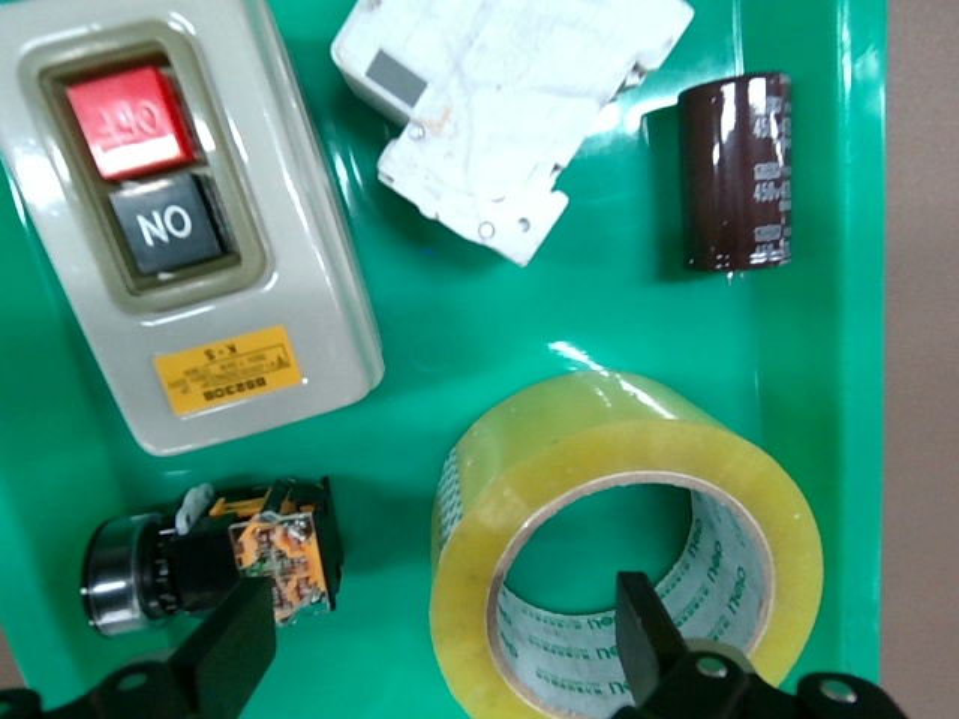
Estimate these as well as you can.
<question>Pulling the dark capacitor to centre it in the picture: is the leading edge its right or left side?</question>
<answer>left</answer>
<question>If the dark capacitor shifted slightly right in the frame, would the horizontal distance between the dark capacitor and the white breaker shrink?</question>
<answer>no</answer>
